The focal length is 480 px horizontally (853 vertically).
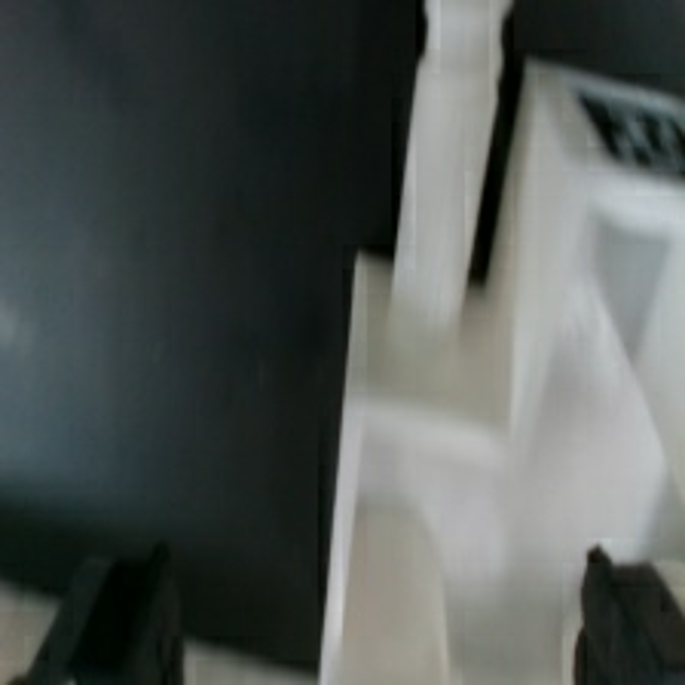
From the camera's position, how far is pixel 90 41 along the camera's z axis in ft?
0.347

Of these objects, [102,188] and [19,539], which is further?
[19,539]

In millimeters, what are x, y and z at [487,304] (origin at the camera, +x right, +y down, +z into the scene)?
(33, -4, 112)

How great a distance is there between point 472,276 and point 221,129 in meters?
0.061

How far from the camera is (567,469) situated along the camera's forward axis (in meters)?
0.129

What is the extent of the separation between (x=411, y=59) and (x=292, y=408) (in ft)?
0.196

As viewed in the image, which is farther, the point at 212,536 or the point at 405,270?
the point at 212,536

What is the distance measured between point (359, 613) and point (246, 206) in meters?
0.061

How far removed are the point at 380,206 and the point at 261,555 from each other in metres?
0.074

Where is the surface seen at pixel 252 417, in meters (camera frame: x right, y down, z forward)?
(-0.026, 0.012, 0.133)

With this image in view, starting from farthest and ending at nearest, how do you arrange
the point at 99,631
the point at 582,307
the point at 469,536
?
the point at 469,536 > the point at 582,307 > the point at 99,631

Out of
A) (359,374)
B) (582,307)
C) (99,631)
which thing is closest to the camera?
(99,631)

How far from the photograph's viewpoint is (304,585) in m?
0.151

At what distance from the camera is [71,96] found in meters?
0.110

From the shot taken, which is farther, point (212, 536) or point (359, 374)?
point (212, 536)

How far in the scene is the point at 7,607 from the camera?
15.7 centimetres

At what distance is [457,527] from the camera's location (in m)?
0.138

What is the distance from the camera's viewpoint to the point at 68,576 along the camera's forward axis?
158 mm

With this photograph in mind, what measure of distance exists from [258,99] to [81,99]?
1.61 inches

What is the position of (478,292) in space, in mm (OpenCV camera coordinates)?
(31, -6, 115)

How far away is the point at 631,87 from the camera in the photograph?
101mm

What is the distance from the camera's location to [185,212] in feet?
0.381

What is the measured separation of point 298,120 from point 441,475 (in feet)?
0.217
